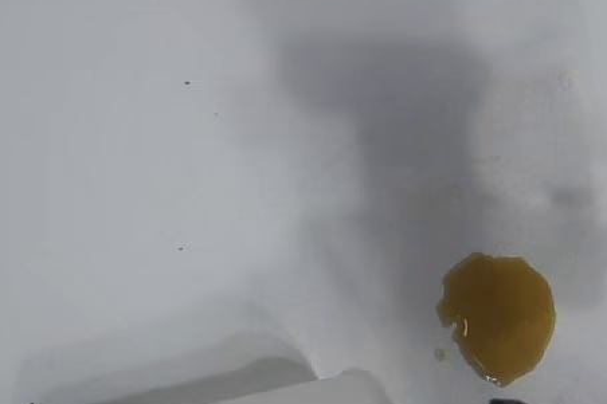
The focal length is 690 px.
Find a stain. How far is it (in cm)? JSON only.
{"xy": [498, 317], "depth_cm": 30.8}
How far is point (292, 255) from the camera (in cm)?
27.5
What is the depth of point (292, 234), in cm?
27.5
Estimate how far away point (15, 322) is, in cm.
23.4
